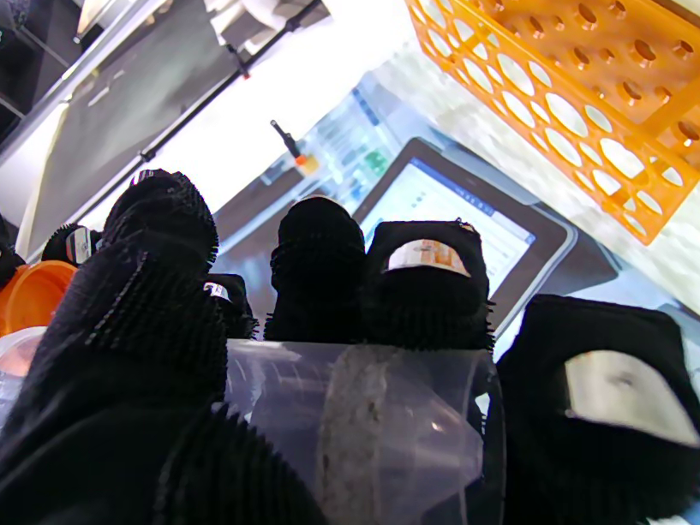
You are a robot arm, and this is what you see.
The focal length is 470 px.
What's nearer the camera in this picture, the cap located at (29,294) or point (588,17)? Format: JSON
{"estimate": "cap located at (29,294)"}
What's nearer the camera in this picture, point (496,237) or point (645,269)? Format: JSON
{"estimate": "point (645,269)"}
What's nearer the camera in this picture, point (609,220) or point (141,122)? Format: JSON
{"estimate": "point (609,220)"}
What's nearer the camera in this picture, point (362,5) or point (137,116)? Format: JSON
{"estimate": "point (362,5)"}
